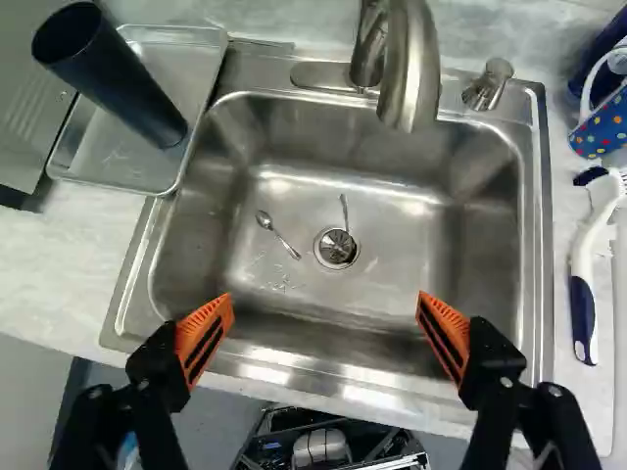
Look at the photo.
Locate the metal tray with one point.
Answer:
(x=114, y=158)
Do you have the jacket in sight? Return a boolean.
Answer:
False
Find the depth of pixel (x=504, y=99). Roughly is fine.
Answer:
About 0.39m.
Locate a white-handled brush with one point.
Answer:
(x=586, y=263)
Let me know the depth of pixel (x=98, y=158). Roughly is fine.
Answer:
About 0.39m.
Point to a curved faucet, then give the depth in m.
Answer:
(x=412, y=70), 0.18m
